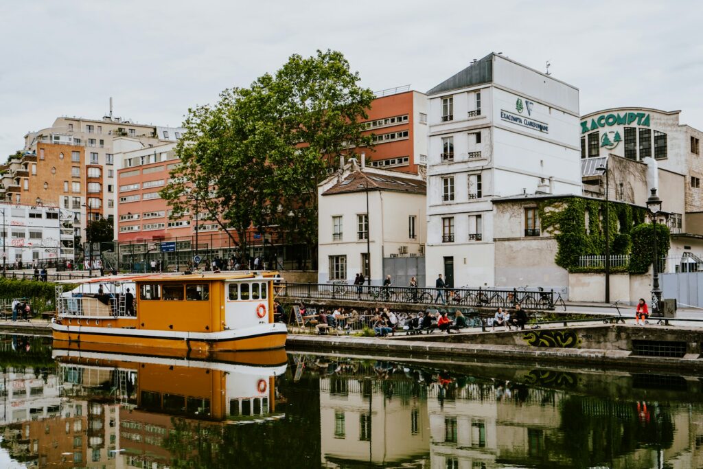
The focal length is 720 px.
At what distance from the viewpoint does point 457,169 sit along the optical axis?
152ft

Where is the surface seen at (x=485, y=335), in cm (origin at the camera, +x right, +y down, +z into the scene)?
(553, 418, 2983)

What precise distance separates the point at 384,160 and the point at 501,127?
1852 cm

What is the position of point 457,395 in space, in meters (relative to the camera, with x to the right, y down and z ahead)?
(3.32, 5.03, 22.55)

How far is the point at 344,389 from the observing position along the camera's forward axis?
24.0 m

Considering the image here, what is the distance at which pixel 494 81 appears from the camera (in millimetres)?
45125

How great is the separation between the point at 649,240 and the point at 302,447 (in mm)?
24895

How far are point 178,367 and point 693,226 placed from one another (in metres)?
44.8

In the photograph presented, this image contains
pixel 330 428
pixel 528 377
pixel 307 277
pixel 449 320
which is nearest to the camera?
pixel 330 428

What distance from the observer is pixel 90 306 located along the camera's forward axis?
38.5m

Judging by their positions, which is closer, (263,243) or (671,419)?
(671,419)

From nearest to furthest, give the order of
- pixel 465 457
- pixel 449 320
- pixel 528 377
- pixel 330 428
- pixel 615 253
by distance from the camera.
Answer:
pixel 465 457 < pixel 330 428 < pixel 528 377 < pixel 449 320 < pixel 615 253

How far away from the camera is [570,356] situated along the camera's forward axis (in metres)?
27.3

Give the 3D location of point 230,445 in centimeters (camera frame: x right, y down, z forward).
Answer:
(-287, 500, 1708)

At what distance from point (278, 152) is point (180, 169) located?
966 centimetres

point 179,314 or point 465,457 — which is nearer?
point 465,457

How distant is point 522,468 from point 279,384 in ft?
38.1

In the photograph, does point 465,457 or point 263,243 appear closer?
point 465,457

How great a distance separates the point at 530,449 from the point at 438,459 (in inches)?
88.7

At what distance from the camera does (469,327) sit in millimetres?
32938

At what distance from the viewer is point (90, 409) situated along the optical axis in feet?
72.7

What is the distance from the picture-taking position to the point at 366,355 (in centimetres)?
3136

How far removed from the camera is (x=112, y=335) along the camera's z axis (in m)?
36.8
